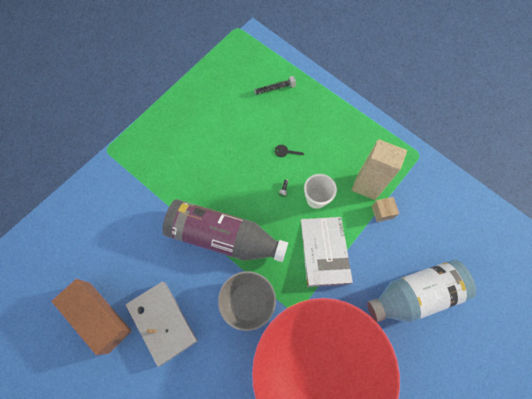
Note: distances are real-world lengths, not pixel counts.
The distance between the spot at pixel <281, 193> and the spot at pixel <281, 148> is 85mm.
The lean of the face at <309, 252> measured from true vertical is 78°.
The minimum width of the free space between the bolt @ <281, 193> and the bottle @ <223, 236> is 67mm.
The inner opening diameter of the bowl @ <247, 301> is 77mm.
